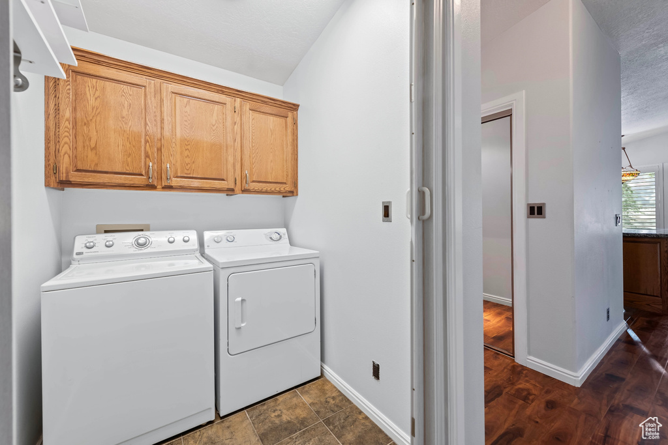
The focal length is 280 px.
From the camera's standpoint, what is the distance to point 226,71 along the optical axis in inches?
94.9

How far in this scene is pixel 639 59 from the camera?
105 inches

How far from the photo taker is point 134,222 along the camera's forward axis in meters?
2.03

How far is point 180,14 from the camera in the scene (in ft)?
5.79

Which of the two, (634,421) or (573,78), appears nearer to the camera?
(634,421)

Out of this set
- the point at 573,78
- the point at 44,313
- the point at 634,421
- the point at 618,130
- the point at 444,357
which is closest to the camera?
the point at 444,357

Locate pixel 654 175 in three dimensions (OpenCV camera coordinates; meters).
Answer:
(5.72, -0.84, 4.94)

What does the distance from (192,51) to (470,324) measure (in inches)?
102

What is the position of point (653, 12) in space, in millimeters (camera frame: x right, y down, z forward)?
(2316, -1528, 2006)

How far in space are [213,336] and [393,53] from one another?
184cm

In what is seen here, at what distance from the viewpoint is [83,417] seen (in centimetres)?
127

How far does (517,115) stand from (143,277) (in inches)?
103

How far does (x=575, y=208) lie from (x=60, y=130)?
3.18 m

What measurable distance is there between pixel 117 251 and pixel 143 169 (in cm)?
55

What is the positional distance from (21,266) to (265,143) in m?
1.58

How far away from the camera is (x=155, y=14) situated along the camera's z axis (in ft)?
5.75

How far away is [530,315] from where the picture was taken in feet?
6.52

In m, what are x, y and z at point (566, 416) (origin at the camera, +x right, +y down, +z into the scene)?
(1.29, 1.08, 1.53)

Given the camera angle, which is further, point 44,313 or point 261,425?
point 261,425

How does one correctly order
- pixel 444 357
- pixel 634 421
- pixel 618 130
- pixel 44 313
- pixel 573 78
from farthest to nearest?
pixel 618 130
pixel 573 78
pixel 634 421
pixel 44 313
pixel 444 357

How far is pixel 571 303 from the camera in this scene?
1791 mm

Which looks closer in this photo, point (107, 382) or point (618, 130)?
point (107, 382)

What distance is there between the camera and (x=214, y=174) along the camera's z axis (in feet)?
6.83
